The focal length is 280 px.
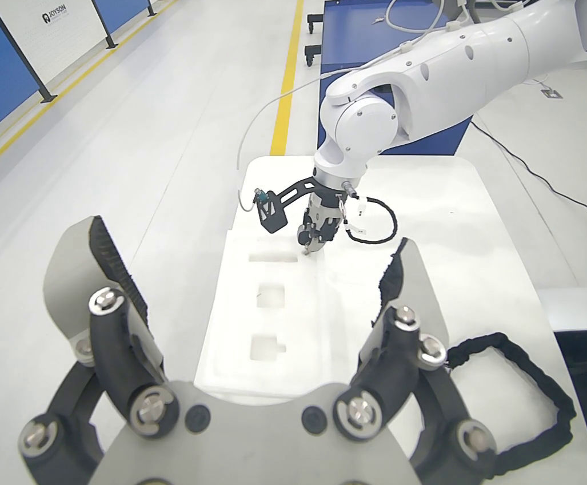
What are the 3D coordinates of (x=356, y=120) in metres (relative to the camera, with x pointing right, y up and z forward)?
(0.076, 0.145, 0.326)

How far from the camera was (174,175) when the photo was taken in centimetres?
164.4

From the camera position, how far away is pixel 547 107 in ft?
6.371

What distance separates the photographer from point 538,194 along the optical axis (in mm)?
1494

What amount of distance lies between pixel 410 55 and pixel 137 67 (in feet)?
11.504

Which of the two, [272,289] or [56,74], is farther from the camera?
[56,74]

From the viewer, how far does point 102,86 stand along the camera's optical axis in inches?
98.53

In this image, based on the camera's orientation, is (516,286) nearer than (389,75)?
No

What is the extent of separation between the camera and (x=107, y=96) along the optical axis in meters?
2.347

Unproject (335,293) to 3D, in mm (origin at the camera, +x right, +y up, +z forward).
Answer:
(78, -96, 540)

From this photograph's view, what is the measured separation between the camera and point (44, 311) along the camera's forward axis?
1.126 metres

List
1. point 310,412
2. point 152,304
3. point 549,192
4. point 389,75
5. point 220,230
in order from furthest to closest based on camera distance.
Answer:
point 549,192
point 220,230
point 152,304
point 389,75
point 310,412

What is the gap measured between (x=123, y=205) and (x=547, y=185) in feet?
7.778

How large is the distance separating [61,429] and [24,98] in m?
3.663

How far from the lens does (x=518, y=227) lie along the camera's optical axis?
1378mm

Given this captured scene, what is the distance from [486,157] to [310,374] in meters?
1.810

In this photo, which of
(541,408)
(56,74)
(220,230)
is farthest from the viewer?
(56,74)

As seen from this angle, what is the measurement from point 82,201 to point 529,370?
2.056 meters

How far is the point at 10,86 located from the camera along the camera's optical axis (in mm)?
2038

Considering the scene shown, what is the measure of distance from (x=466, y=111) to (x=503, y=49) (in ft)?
0.231

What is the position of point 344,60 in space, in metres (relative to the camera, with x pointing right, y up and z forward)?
(0.130, 0.456, 0.673)

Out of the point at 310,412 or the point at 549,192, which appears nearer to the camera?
the point at 310,412

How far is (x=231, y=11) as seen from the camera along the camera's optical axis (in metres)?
3.625
